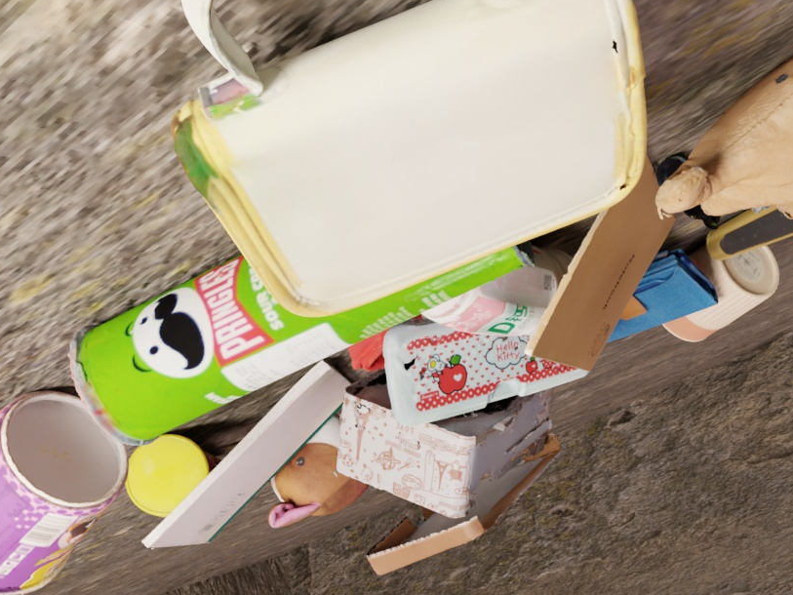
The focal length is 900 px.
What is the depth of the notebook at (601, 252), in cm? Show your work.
Edge pixels: (649, 160), (537, 357)
Physical span across the line of sight: about 16.4 cm
Span in pixels = sqrt((649 - 537)^2 + (357 - 160)^2) = 227 px
Depth = focal length * physical span / span in pixels = 900 * 16.4 / 227 = 65.0 cm
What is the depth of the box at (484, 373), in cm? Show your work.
Edge pixels: (395, 417), (586, 370)
Physical span across the line of sight: about 16.2 cm
Span in pixels = sqrt((586 - 395)^2 + (417 - 370)^2) = 197 px
Depth = focal length * physical span / span in pixels = 900 * 16.2 / 197 = 74.0 cm
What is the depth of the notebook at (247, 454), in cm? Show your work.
Edge pixels: (340, 372), (170, 546)
Physical span across the line of sight: about 22.0 cm
Span in pixels = sqrt((340 - 170)^2 + (546 - 372)^2) = 243 px
Depth = focal length * physical span / span in pixels = 900 * 22.0 / 243 = 81.5 cm
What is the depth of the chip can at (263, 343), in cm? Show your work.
Edge pixels: (113, 434), (513, 248)
Physical span across the line of sight: about 22.8 cm
Span in pixels = sqrt((513 - 113)^2 + (434 - 248)^2) = 441 px
Depth = focal length * physical span / span in pixels = 900 * 22.8 / 441 = 46.5 cm
